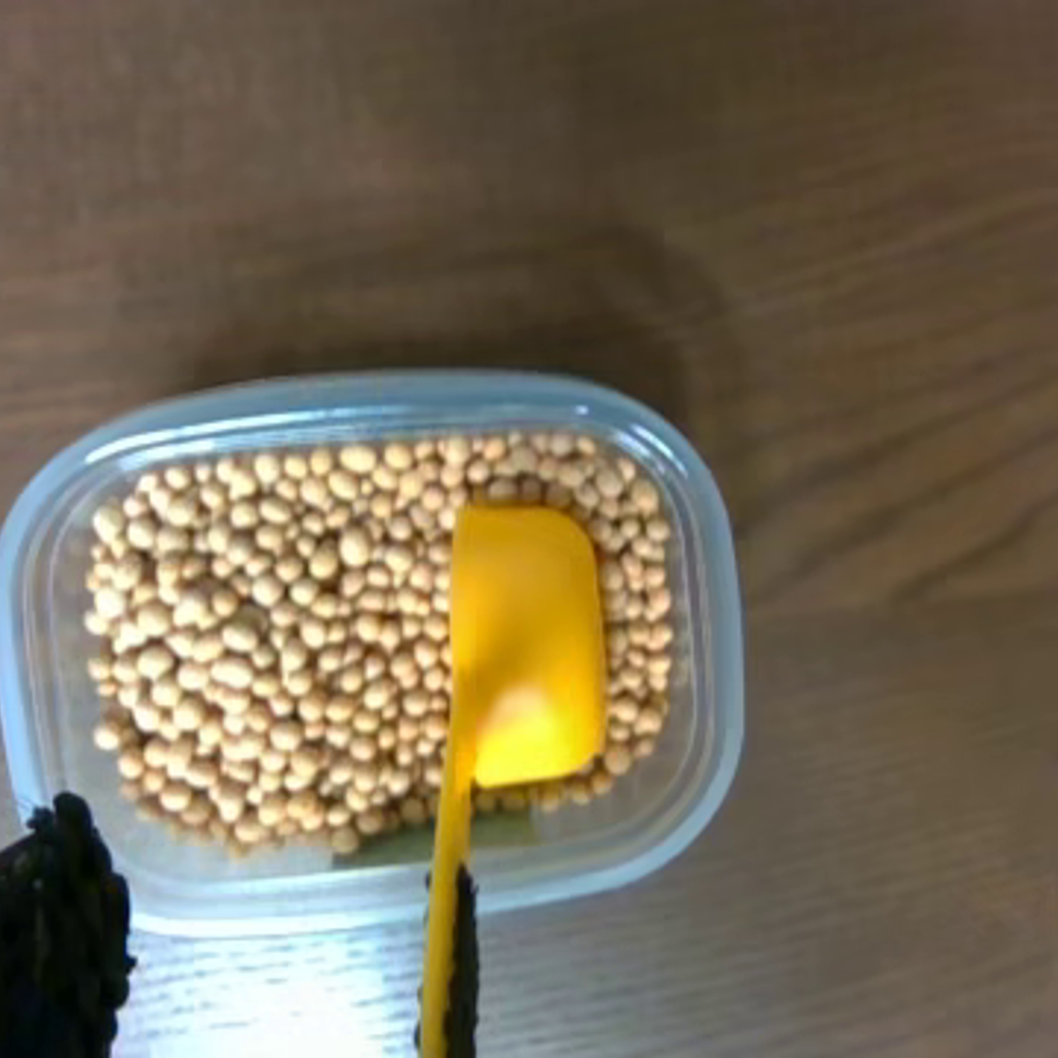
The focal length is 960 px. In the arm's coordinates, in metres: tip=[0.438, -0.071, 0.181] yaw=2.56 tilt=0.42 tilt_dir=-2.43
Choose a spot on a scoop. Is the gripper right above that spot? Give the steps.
Scoop: at (527, 601)
Going straight down, the gripper lands at: (497, 672)
Gap right in the picture: about 0.006 m
Gap up in the picture: about 0.016 m
Picture right, in the arm's axes = (cos(yaw), sin(yaw)) = (cos(2.56), sin(2.56)) = (-0.836, 0.549)
Picture up, in the arm's axes = (-sin(yaw), cos(yaw)) = (-0.549, -0.836)
Move = gap right * picture right + gap up * picture up = 0.006 * (-0.836, 0.549) + 0.016 * (-0.549, -0.836) = (-0.014, -0.010) m
Goal = tip + move = (0.438, -0.071) + (-0.014, -0.010) = (0.424, -0.081) m
Length of the move = sqrt((-0.014)^2 + (-0.010)^2) = 0.017 m
Lined up (within 0.02 m)? 0.017 < 0.02, so yes
